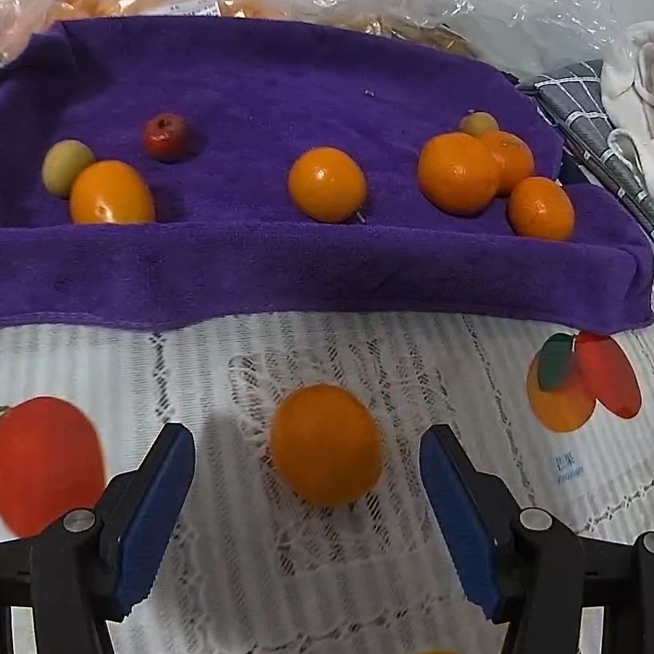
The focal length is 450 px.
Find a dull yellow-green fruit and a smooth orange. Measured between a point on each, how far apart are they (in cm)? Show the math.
Dull yellow-green fruit: pixel (68, 156), depth ≈ 15.9 cm
Smooth orange: pixel (325, 437), depth ≈ 11.7 cm
Gap in the image plane ≈ 14.5 cm
Depth gap = 15.9 − 11.7 = 4.2 cm
Straight-line distance = √(gap in the image plane² + depth gap²) = √(14.5² + 4.2²) = 15.1 cm
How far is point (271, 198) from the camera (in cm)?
19.4
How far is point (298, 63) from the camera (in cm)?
26.8
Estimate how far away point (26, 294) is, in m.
0.131
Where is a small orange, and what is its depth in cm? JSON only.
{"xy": [108, 193], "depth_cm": 14.4}
